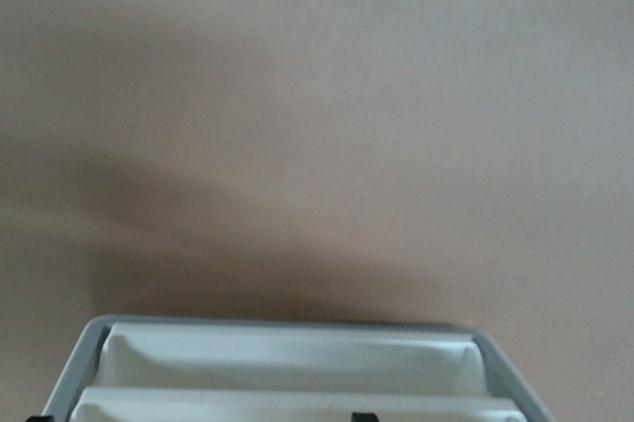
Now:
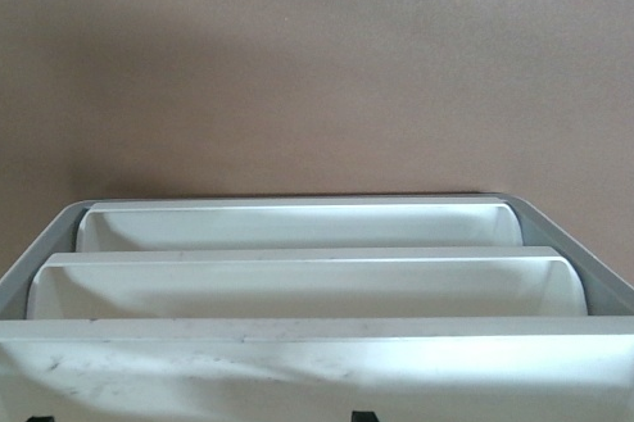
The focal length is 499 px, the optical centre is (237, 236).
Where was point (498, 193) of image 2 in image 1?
[468, 327]
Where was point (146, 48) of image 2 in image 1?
[173, 197]
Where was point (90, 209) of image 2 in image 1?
[111, 330]
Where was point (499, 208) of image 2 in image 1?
[468, 346]
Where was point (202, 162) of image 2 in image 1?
[213, 290]
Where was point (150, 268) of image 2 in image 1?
[173, 406]
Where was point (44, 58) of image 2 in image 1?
[80, 199]
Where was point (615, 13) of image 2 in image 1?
[564, 197]
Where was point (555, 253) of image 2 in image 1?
[513, 407]
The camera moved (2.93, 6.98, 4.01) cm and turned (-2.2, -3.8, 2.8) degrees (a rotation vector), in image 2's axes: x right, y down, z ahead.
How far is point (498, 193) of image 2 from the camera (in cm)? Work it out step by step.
In image 1: (468, 327)
Lens distortion: small
Corrected for the turn = (468, 327) rotated by (2.2, 3.8, -2.8) degrees = (512, 298)
Disparity in y = 298 − 193 = 105 px
Pixels from centre = 298 − 236 = 62 px
Depth = (focal length × move down − pixels from centre × move ahead) / disparity = (499 × 6.98 − 62 × 4.01) / 105 = (3483.02 − 248.62) / 105 = 3234.4 / 105 = 30.8 cm
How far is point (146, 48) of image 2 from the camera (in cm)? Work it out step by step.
In image 1: (173, 197)
Lens distortion: small
Corrected for the turn = (173, 197) rotated by (2.2, 3.8, -2.8) degrees = (204, 180)
Disparity in y = 180 − 48 = 132 px
Pixels from centre = 180 − 236 = -56 px
Depth = (focal length × move down − pixels from centre × move ahead) / disparity = (499 × 6.98 − (-56) × 4.01) / 132 = (3483.02 − (-224.56)) / 132 = 3707.58 / 132 = 28.1 cm
